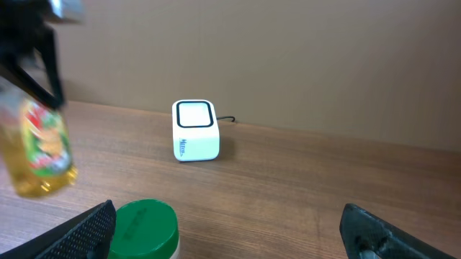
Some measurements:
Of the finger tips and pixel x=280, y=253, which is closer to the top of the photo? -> The finger tips
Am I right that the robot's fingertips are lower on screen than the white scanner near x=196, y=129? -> Yes
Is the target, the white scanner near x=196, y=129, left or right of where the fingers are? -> Left
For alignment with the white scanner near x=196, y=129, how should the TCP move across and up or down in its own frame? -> Left: 2.5 in / down: 4.6 in
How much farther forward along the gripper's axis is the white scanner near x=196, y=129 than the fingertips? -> About 13.2 in
